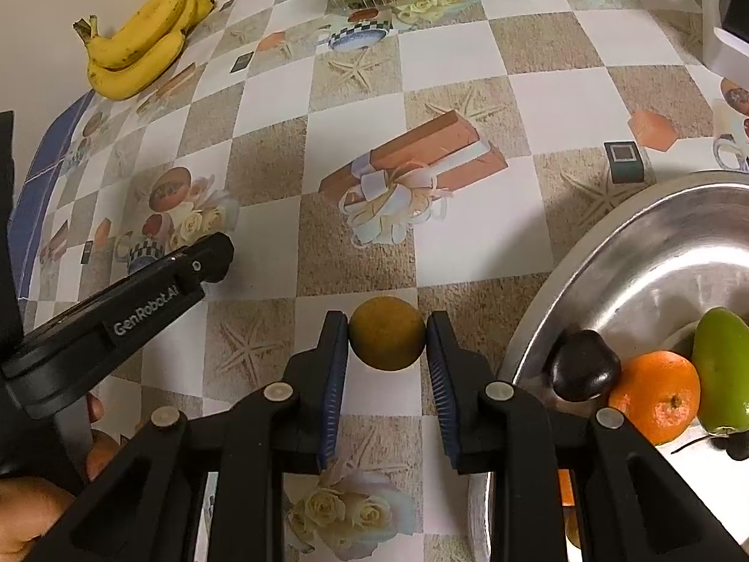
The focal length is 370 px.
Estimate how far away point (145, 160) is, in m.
0.295
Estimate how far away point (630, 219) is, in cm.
12.4
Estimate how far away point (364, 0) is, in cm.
26.7
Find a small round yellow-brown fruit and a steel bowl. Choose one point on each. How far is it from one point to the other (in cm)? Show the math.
Small round yellow-brown fruit: pixel (385, 328), depth ≈ 11.7 cm
Steel bowl: pixel (702, 241), depth ≈ 12.7 cm
Gap across the image ≈ 15.2 cm
Depth gap = 12.7 - 11.7 = 1.0 cm
Distance = √(gap across the image² + depth gap²) = √(15.2² + 1.0²) = 15.2 cm
